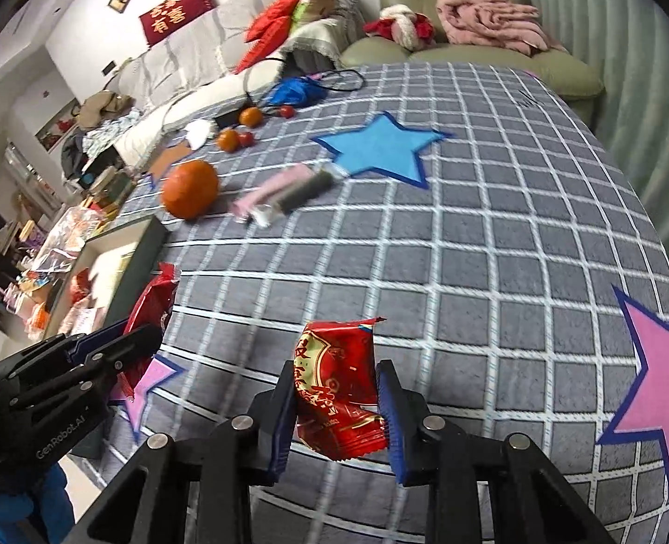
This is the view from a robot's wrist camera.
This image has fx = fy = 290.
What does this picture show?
A black gripper holds a small shiny red packet over a grey checked cloth, with star shapes, orange fruit and other items around it.

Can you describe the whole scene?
A wide surface covered with a grey and white checked cloth fills most of the view, with blue and pink stars, round orange fruit, a box and some small packets on it. Black gripper jaws in the foreground hold a red packet, and another gripper at the left holds a second one. Behind are a green seat and a pale sofa with cushions and blankets, and cluttered items sit along the left side.

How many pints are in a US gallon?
Eight pints

What's the z-distance of pixel (x=557, y=442) from the camera? Tell me briefly.
11 centimeters.

Give me the range from the camera to the red printed snack bag seen at (x=336, y=391). Tell me briefly.
It's roughly 11 centimeters from the lens.

Work out how far pixel (x=456, y=322) is from the camera's viewpoint. Tell me briefly.
17 centimeters from the camera.

What distance is pixel (x=333, y=341) from the camera at? Tell me briefly.
The depth is 12 centimeters.

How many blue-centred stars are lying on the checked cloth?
One

